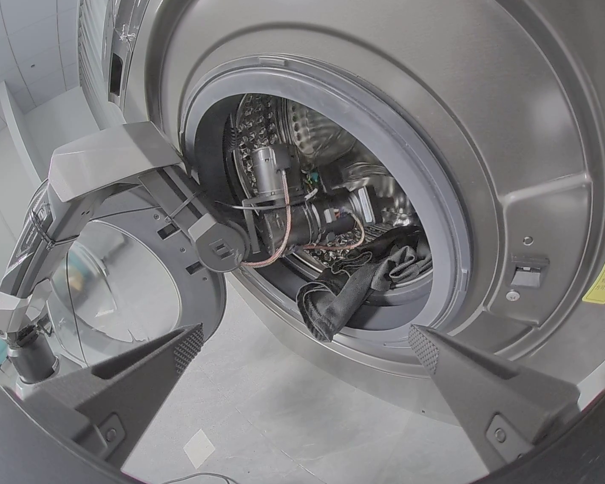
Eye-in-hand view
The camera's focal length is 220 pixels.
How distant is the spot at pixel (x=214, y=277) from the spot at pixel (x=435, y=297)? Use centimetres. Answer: 34.0 centimetres
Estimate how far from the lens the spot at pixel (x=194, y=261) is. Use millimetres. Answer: 344 millimetres
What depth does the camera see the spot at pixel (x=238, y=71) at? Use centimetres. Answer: 11.0 centimetres
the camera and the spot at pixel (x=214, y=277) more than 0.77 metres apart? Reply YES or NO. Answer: NO
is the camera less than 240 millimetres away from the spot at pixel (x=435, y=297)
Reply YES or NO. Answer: YES
